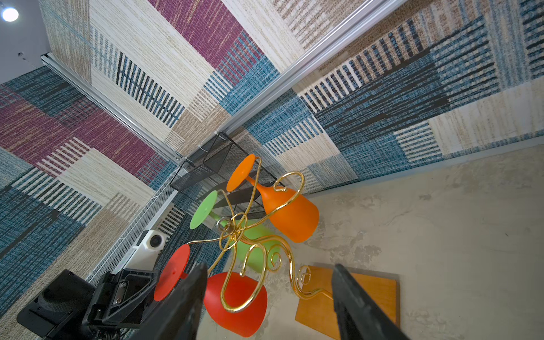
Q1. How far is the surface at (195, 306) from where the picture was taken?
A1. That's 3.3 inches.

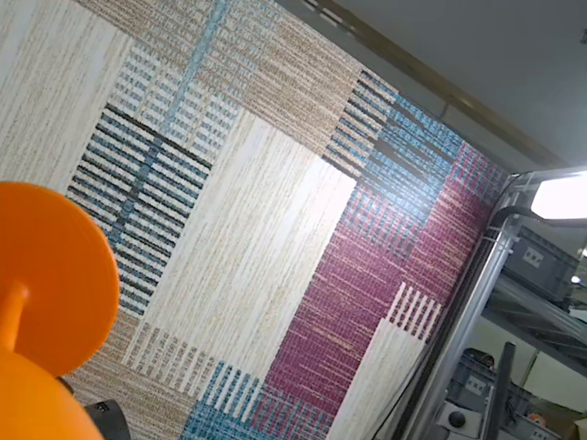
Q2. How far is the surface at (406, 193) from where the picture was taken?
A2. That's 35.1 inches.

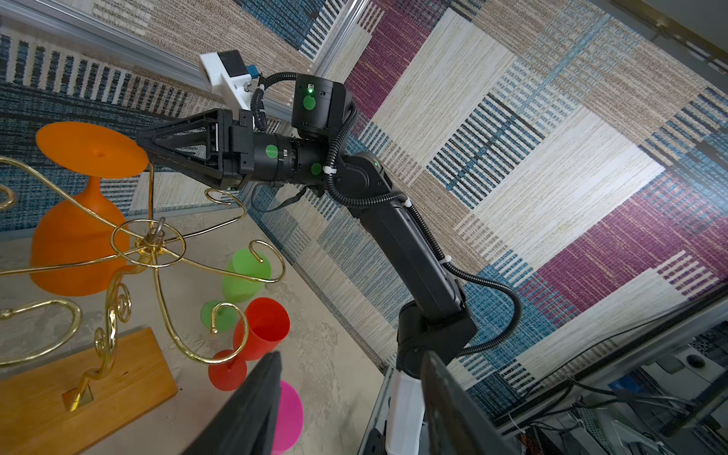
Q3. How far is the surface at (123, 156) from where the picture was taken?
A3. That's 10.0 inches.

